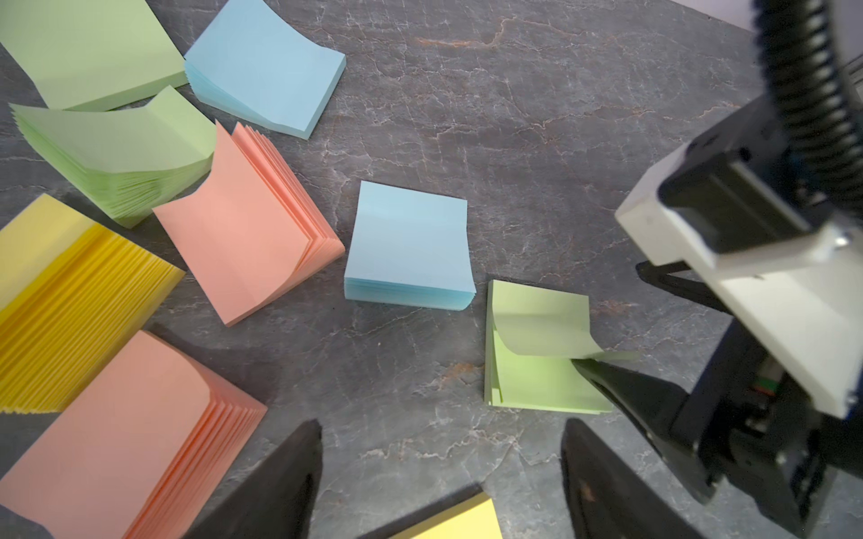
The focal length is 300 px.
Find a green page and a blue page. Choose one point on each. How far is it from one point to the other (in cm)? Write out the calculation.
Green page: pixel (97, 55), depth ≈ 18.9 cm
Blue page: pixel (409, 244), depth ≈ 19.2 cm
Offset in the image plane ≈ 22.4 cm
Depth offset = 19.2 - 18.9 = 0.3 cm
Straight-line distance = √(offset in the image plane² + depth offset²) = √(22.4² + 0.3²) = 22.4 cm
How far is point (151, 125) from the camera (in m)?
0.183
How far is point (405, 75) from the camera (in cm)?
25.7
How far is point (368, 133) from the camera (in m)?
0.233
